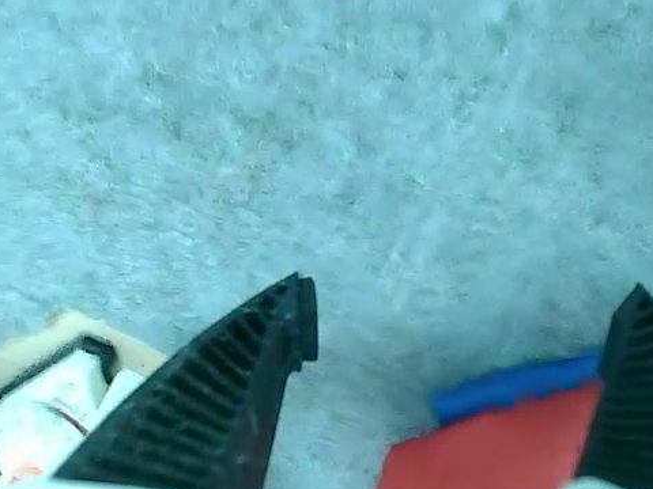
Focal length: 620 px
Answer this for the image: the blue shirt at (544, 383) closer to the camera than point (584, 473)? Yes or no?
no
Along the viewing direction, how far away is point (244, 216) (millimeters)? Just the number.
242
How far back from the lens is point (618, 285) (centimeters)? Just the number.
25.2
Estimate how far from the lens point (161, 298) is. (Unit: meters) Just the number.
0.258
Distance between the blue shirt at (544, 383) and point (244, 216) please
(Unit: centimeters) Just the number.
14.1
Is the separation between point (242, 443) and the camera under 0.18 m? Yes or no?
yes
